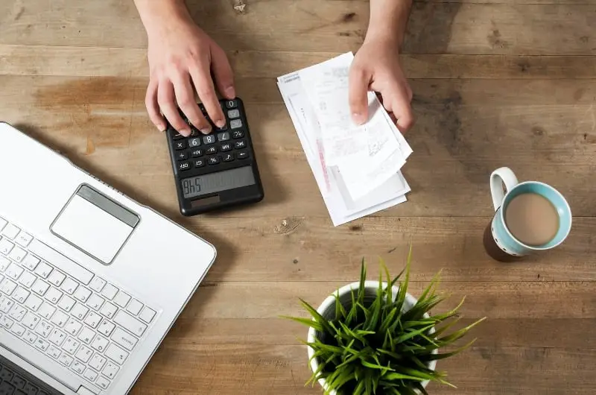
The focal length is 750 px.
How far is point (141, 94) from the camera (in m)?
1.02
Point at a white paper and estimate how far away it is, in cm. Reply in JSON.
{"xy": [343, 171], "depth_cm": 100.0}
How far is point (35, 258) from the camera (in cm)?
94.6
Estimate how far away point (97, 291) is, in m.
0.94
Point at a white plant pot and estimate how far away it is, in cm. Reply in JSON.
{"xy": [347, 304], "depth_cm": 86.2}
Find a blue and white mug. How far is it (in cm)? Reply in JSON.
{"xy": [512, 193], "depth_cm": 92.9}
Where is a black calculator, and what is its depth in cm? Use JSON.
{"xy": [215, 163], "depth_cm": 98.4}
